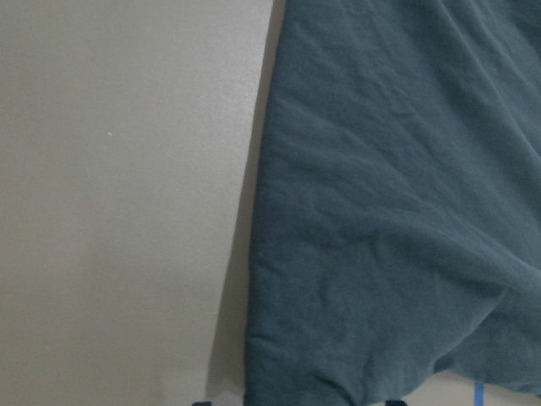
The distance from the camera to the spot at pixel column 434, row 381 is 24.6 centimeters.
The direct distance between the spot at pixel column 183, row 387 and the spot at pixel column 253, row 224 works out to 8.1 centimeters.
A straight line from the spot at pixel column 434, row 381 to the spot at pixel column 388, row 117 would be 16.9 centimeters long.
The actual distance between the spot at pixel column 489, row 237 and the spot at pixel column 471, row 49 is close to 14.8 centimeters.
